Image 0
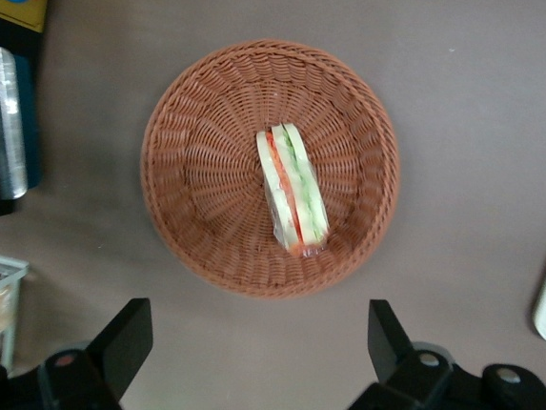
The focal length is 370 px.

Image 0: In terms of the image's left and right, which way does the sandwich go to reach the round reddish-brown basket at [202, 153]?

left

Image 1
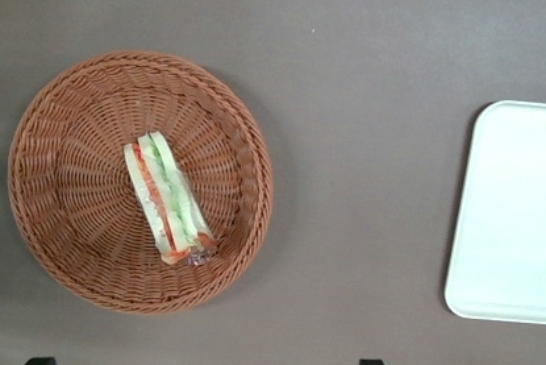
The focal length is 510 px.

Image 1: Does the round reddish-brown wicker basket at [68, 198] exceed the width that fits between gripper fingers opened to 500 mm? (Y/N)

N

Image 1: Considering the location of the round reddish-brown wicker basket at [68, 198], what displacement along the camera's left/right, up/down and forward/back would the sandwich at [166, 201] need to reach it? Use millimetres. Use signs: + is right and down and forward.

[-130, -4, 86]

